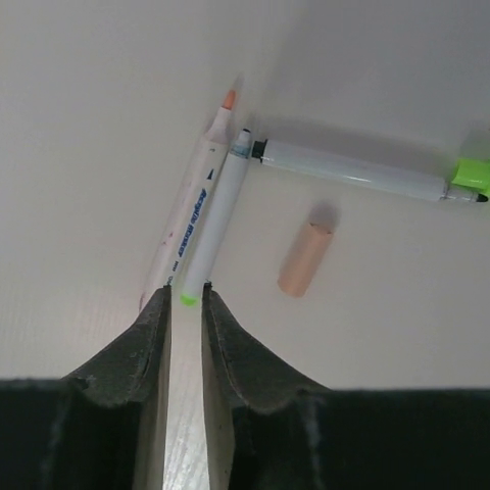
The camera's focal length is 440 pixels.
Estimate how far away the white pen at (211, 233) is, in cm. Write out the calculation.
Physical size ≈ 8.3 cm
Edge pixels: (188, 304), (247, 130)
Size in pixels = √((247 − 188)² + (304 − 130)²) = 184 px
Depth = focal length × physical size ÷ size in pixels = 440 × 8.3 ÷ 184 = 19.8 cm
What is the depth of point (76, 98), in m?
0.200
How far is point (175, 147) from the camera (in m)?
0.192
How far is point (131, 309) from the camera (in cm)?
22.3
